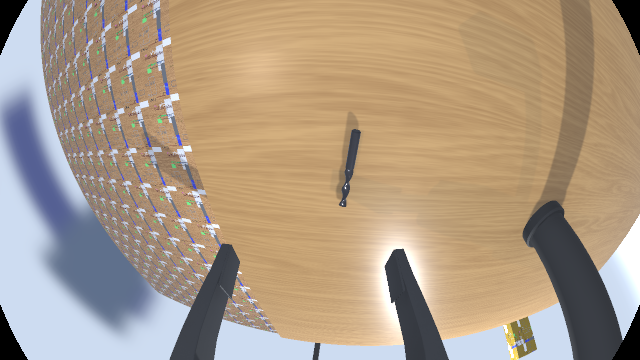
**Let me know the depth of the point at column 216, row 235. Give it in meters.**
1.829

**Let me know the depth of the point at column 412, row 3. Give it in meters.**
0.117

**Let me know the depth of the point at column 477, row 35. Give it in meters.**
0.118

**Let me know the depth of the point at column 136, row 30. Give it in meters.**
0.825

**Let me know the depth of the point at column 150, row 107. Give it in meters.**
1.160

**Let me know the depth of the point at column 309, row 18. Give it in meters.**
0.137

